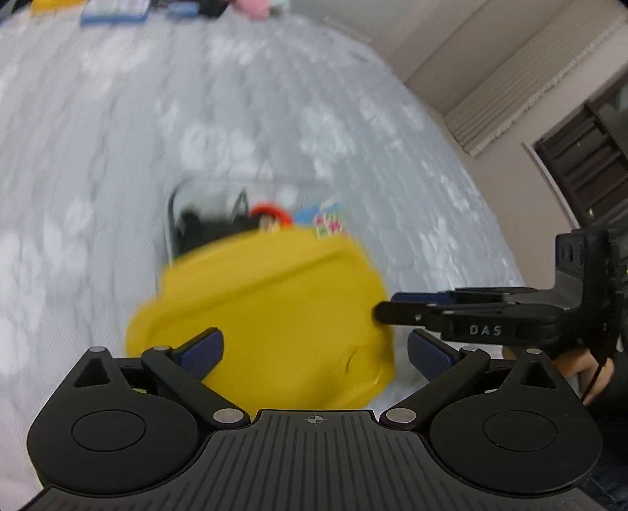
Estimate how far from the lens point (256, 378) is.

Estimated at 17.3 cm.

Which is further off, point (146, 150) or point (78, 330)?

Point (146, 150) sits farther back.

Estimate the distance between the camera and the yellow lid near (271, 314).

About 18.8 cm from the camera.

